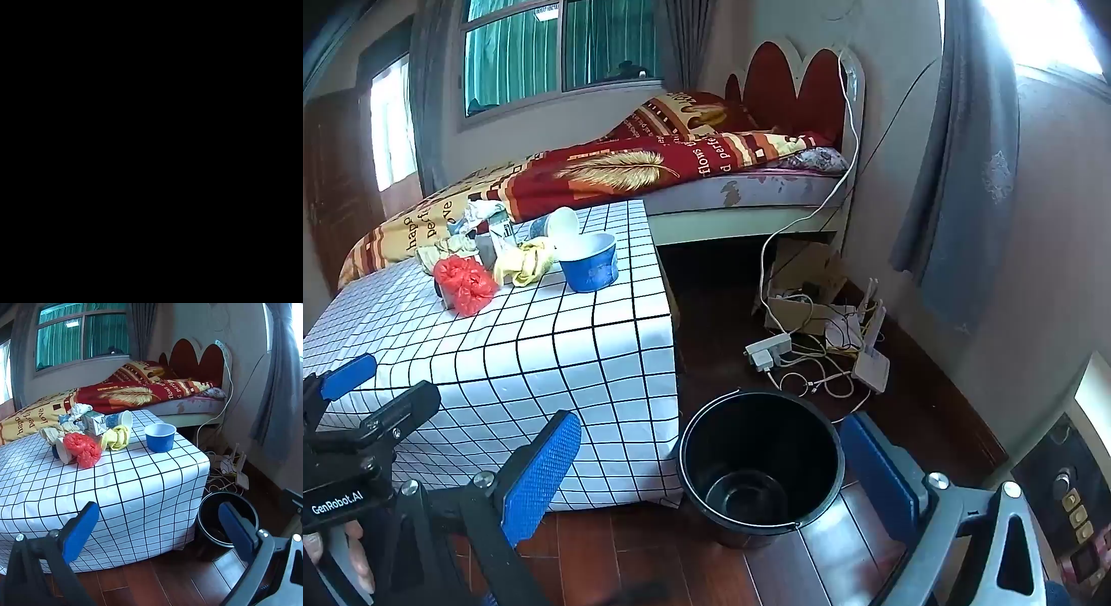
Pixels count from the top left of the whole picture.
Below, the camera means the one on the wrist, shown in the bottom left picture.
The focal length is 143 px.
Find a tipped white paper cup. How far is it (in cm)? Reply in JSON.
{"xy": [125, 419], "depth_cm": 44.6}
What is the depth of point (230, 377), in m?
0.894
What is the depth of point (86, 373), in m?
1.616
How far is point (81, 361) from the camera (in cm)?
149.3
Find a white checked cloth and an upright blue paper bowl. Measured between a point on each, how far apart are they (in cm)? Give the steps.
White checked cloth: pixel (138, 485), depth ≈ 27.7 cm
Upright blue paper bowl: pixel (160, 438), depth ≈ 32.9 cm
Gap in the image plane ≈ 11.0 cm
Depth gap = 32.9 - 27.7 = 5.2 cm
Distance = √(gap in the image plane² + depth gap²) = √(11.0² + 5.2²) = 12.2 cm
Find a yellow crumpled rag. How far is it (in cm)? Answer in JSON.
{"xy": [118, 436], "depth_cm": 36.7}
